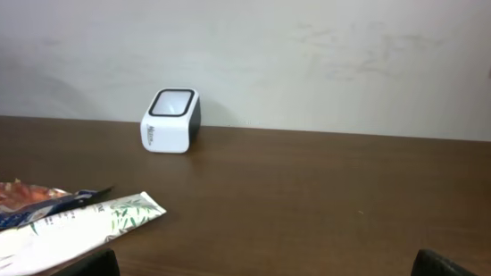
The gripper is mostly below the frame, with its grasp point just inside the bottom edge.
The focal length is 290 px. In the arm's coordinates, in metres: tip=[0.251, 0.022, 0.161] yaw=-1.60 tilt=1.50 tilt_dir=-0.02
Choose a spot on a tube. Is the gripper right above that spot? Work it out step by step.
Tube: pixel (58, 234)
Where the gripper would land: below the picture
Error right in the picture ≈ -0.217 m
Error up in the picture ≈ 0.160 m
Picture right, in the arm's axes = (cos(yaw), sin(yaw)) = (cos(-1.60), sin(-1.60)) = (-0.029, -1.000)
Picture up, in the arm's axes = (-sin(yaw), cos(yaw)) = (1.000, -0.029)
Move = error right · picture right + error up · picture up = -0.217 · (-0.029, -1.000) + 0.160 · (1.000, -0.029) = (0.166, 0.212) m
Goal = tip + move = (0.251, 0.022) + (0.166, 0.212) = (0.417, 0.234) m
Distance to move = √(0.166² + 0.212²) = 0.269 m
Lined up (within 0.02 m)? 0.269 ≥ 0.02, so no
